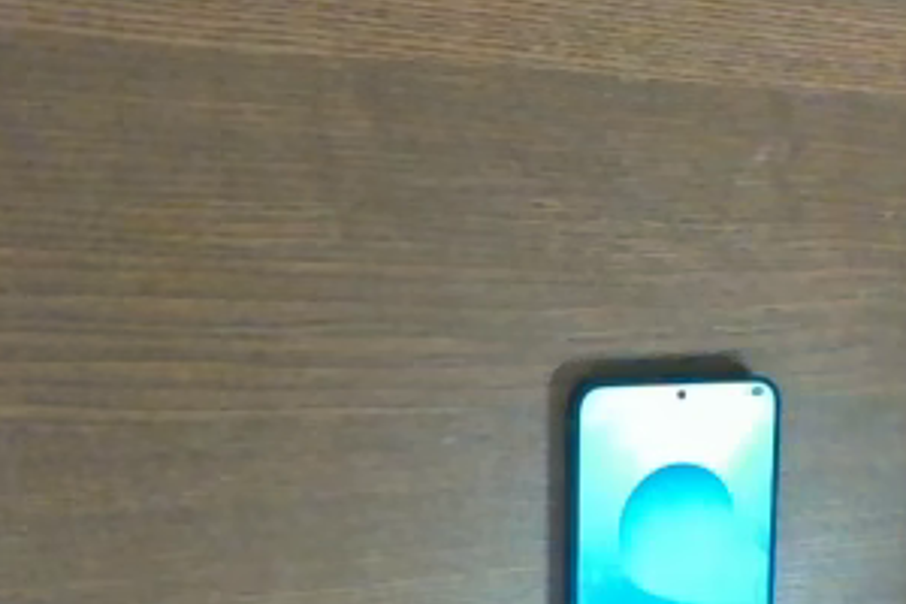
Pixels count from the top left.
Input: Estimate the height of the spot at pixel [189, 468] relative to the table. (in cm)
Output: Its height is 0.0 centimeters.
